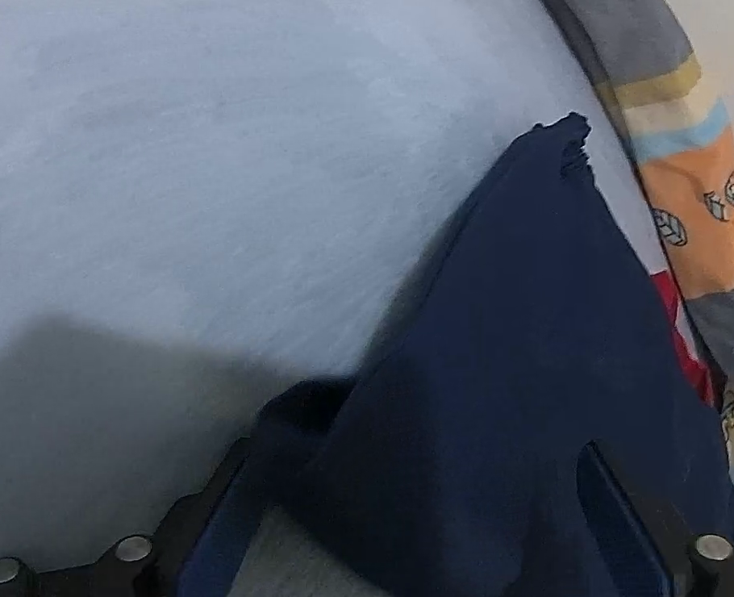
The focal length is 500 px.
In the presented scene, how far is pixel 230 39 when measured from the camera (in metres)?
0.141

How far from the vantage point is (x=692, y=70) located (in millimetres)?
419

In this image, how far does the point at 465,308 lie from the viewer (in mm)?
173

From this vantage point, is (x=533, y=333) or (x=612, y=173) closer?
(x=533, y=333)

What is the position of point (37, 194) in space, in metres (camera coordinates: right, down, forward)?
(-0.074, -0.023, 0.091)

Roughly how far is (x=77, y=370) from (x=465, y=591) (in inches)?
5.01

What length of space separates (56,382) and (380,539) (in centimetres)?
9.3

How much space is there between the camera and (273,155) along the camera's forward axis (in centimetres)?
14.2

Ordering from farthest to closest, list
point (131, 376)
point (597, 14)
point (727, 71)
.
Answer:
point (727, 71) → point (597, 14) → point (131, 376)

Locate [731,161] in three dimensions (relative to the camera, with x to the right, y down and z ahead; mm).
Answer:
(425, -169, 458)

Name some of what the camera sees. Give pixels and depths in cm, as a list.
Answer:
- patchwork bolster (624,0): 37.9 cm
- pale blue sheet (108,137): 10.6 cm

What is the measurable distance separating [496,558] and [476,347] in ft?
0.242

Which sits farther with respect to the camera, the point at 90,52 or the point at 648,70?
the point at 648,70

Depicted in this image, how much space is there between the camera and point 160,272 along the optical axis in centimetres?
11.0

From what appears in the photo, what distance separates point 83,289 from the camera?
95 mm

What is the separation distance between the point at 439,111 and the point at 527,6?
283 millimetres

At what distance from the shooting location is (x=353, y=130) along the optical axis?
171 millimetres

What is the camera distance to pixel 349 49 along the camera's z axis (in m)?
0.183
